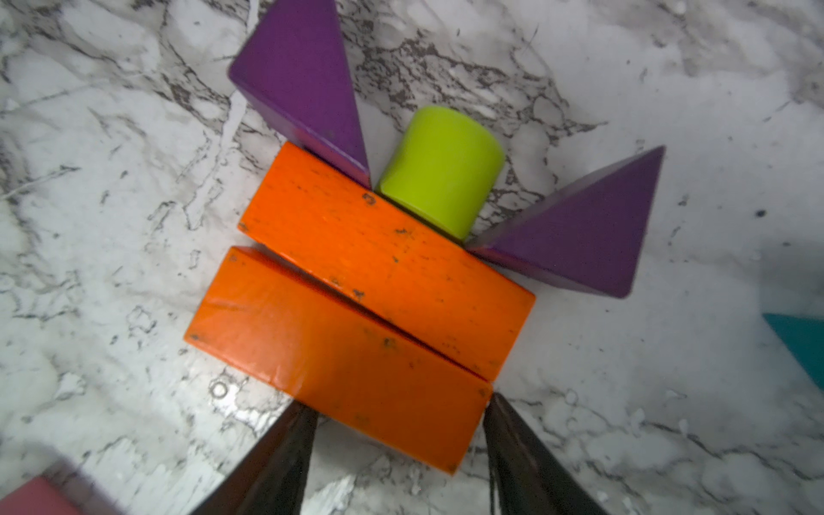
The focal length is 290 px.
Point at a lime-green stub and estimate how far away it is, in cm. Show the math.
Position in the image: (438, 172)
Endpoints: (399, 144), (490, 192)
Apparent size = √((490 − 399)² + (192 − 144)²) = 103 px
Real size ≈ 3.3 cm
Distance = focal length × real size / apparent size = 290 × 3.3 / 103 = 9.3 cm
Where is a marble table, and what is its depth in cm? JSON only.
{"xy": [110, 222], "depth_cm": 9.5}
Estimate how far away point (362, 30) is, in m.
0.102
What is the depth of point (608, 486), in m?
0.104
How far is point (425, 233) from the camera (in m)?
0.088
